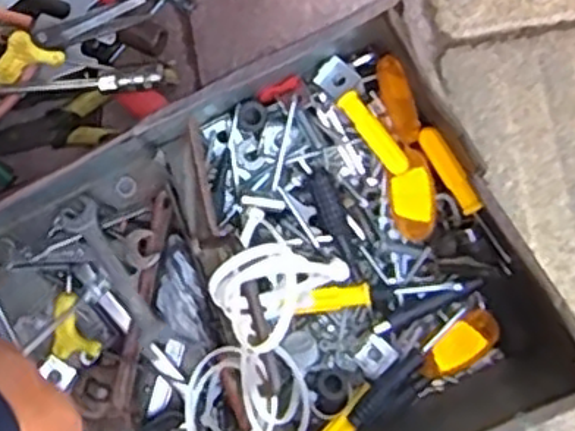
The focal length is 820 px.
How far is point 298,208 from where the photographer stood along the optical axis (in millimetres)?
653

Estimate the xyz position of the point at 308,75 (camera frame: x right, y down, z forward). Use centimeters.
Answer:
(1.6, -11.2, 64.9)

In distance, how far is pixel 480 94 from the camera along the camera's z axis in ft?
2.254

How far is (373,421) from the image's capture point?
2.113ft

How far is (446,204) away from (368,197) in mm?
59

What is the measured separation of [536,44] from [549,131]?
73mm

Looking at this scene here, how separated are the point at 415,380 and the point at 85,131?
12.96 inches

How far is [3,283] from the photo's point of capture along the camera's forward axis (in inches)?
26.44

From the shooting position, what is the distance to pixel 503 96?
26.94 inches

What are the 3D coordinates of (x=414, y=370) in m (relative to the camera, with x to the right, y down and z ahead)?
(0.095, 0.116, 0.654)

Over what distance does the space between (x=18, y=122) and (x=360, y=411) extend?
1.194 ft

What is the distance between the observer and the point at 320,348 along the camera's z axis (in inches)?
25.86

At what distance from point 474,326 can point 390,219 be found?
101 millimetres

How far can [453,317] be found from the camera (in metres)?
0.650

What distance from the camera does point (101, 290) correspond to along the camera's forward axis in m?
0.665

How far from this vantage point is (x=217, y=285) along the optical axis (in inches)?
19.52

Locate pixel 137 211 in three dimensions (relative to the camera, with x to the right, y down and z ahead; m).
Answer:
(-0.125, -0.004, 0.672)

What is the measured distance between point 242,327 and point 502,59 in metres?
0.329
